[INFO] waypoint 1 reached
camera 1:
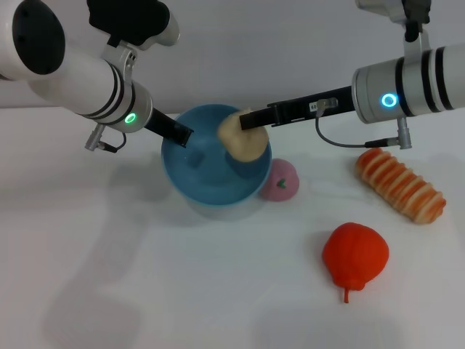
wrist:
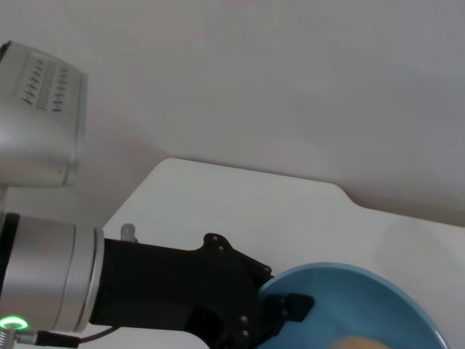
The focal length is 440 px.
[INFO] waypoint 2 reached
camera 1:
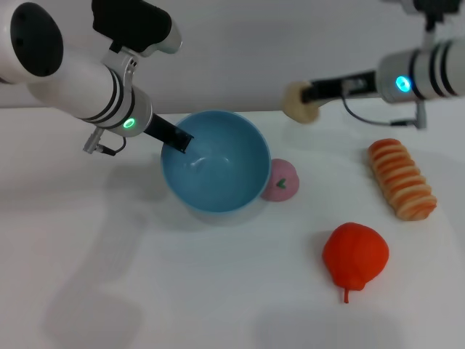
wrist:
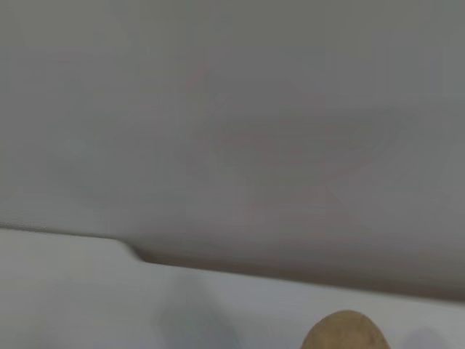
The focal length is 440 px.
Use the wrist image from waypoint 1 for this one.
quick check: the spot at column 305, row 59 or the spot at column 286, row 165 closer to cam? spot at column 305, row 59
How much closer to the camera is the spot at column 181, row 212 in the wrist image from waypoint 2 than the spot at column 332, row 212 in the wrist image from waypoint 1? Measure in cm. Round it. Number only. 8
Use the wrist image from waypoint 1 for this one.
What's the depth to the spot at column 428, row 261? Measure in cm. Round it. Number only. 39
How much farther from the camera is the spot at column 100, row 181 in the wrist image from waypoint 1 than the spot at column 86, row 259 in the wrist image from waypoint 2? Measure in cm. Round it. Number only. 42
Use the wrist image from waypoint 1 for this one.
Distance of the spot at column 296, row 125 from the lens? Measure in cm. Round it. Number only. 46
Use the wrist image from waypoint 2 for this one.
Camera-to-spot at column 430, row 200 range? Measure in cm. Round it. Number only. 29
